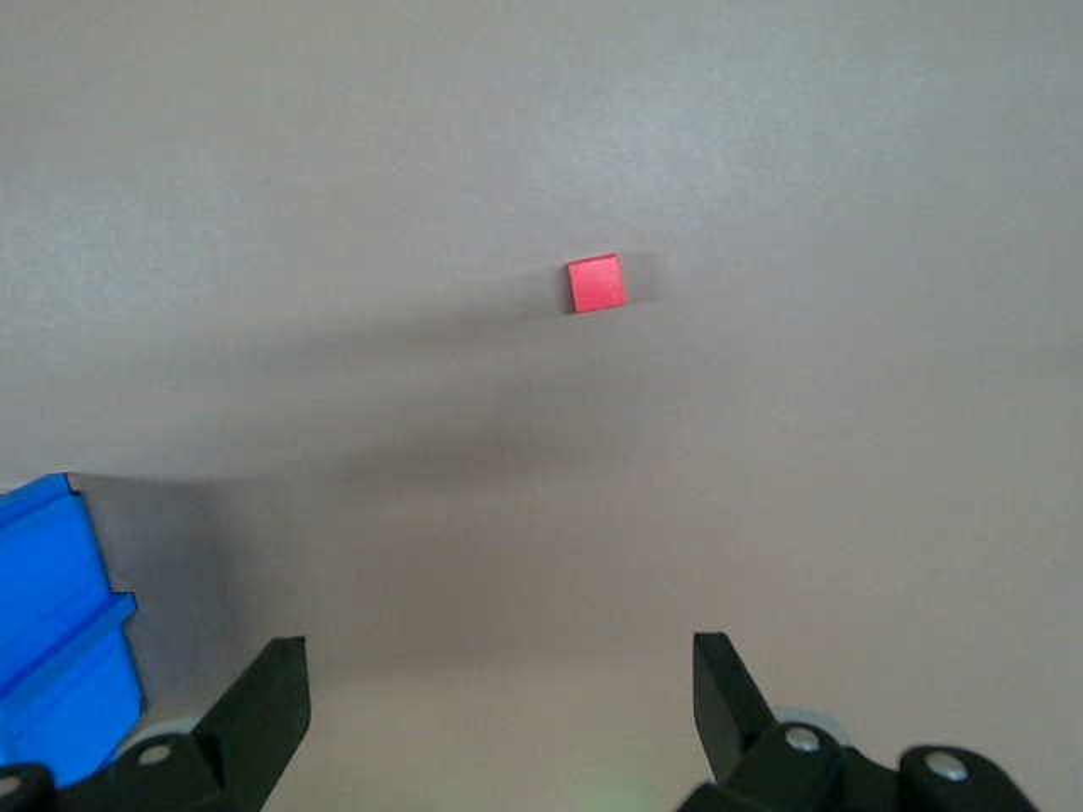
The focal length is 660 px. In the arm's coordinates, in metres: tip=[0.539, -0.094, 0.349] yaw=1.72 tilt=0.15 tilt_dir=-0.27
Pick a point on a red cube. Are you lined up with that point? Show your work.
Red cube: pixel (594, 283)
Spot straight below the gripper: (555, 370)
Offset right in the picture ≈ 0.028 m
Offset up in the picture ≈ 0.068 m
Picture right, in the arm's axes = (cos(yaw), sin(yaw)) = (cos(1.72), sin(1.72)) = (-0.149, 0.989)
Picture up, in the arm's axes = (-sin(yaw), cos(yaw)) = (-0.989, -0.149)
Move = offset right × picture right + offset up × picture up = 0.028 × (-0.149, 0.989) + 0.068 × (-0.989, -0.149) = (-0.071, 0.018) m
New position = tip + move = (0.539, -0.094) + (-0.071, 0.018) = (0.468, -0.076) m
Distance to move = √((-0.071)² + 0.018²) = 0.073 m
Lined up (within 0.02 m)? 0.073 ≥ 0.02, so no
